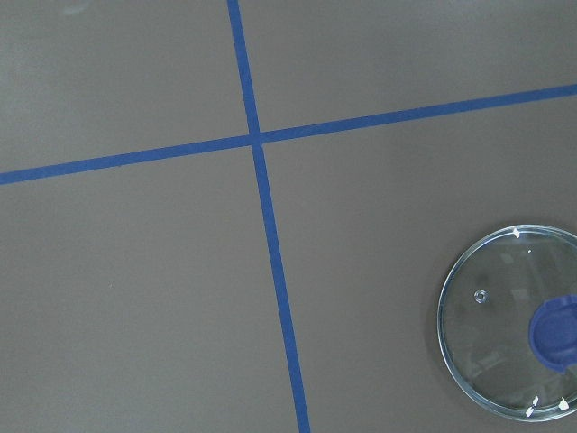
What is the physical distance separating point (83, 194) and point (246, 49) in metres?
0.198

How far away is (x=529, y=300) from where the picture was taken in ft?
1.245

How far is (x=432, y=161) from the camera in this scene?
15.27 inches

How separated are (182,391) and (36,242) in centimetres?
18.6

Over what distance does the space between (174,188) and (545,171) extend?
34.5cm

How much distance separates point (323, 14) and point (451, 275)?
267 millimetres

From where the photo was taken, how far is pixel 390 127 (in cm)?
38.8

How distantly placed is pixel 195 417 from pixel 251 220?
0.596 ft

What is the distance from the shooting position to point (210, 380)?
0.373m

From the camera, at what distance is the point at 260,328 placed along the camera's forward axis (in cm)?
37.6

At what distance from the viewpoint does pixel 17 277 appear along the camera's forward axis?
1.216ft

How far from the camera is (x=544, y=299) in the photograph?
380 mm

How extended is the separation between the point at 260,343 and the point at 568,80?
38.0 cm

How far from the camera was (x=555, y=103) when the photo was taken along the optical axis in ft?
1.292

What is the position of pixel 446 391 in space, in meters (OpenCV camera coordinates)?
(0.144, 0.157, 0.380)

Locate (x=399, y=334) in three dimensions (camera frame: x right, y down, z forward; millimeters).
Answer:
(101, 105, 381)

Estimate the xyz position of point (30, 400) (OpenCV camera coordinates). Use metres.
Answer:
(-0.228, 0.160, 0.367)

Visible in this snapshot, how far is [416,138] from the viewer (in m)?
0.388
